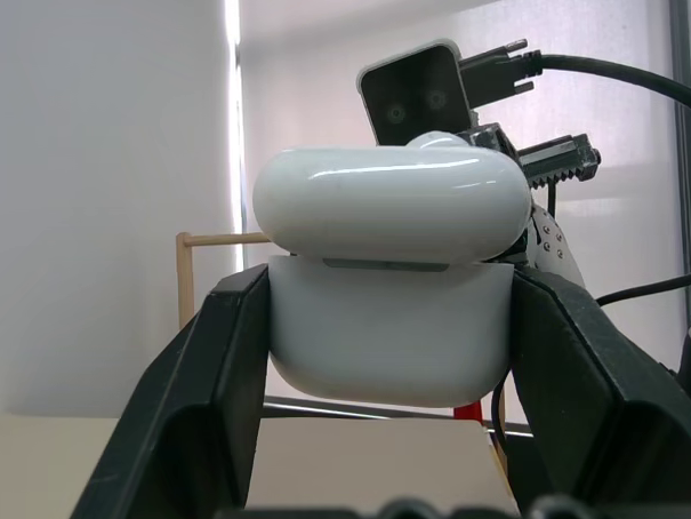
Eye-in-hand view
How much farther away does the spot at x=452, y=82 sit than the spot at x=213, y=305? A rough figure will do.
Answer: 0.11 meters
Need to know the nearer one: the case near x=388, y=324 or the spot at x=22, y=21.
Answer: the case near x=388, y=324
In this picture, how far from the camera is the spot at x=281, y=342? A rough figure will do.
Answer: 0.10 meters
Range to the spot at x=459, y=373? A rough figure will do.
Answer: 0.09 meters
How much is the distance from the spot at x=459, y=373 to the spot at x=22, y=21? A rough figure will do.
Answer: 1.02 meters
If I'm looking through this camera, how far away is the spot at x=469, y=361? A rough figure will do.
Answer: 0.09 meters
Tell me how far into the scene the spot at x=467, y=255 sits, measured from the camera. A rough figure will do.
Answer: 0.08 meters
